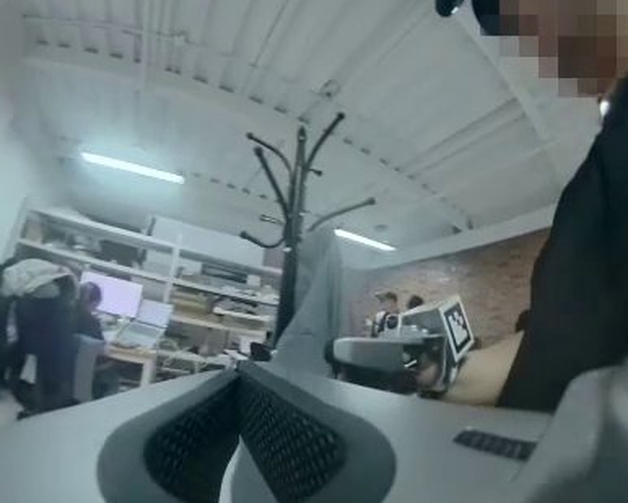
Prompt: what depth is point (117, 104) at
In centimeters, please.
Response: About 158.4 centimeters

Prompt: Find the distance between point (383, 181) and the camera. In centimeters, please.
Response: About 263.6 centimeters

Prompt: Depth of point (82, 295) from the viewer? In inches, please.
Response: About 38.7 inches

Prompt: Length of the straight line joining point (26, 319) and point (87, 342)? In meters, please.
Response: About 0.357 meters

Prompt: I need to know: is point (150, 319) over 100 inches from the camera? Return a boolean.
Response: False

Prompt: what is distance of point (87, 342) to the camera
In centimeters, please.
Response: About 90.1 centimeters

